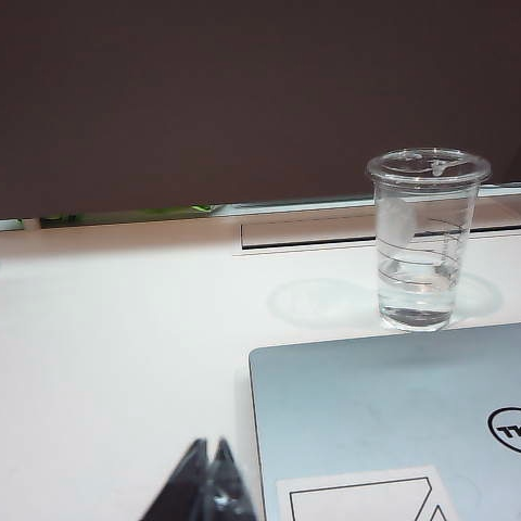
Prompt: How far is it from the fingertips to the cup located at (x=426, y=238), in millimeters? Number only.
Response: 336

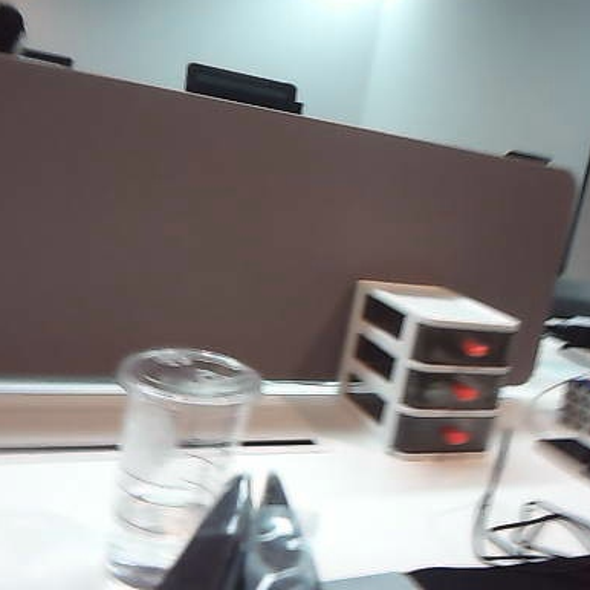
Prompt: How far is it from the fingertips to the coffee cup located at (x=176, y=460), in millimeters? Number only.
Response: 366

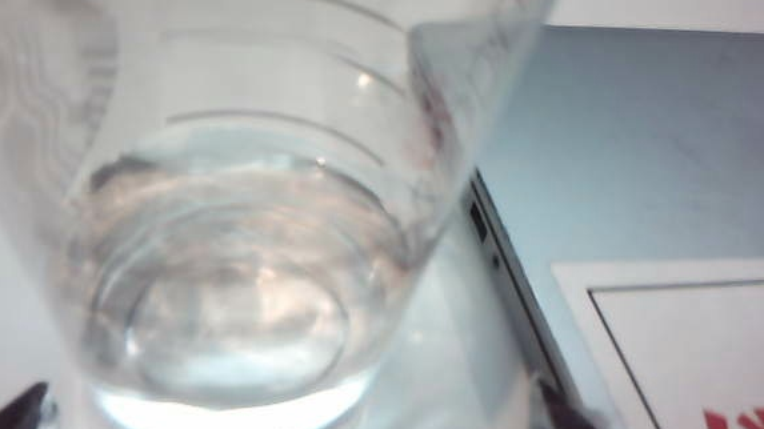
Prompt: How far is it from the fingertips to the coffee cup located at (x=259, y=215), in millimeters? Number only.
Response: 87

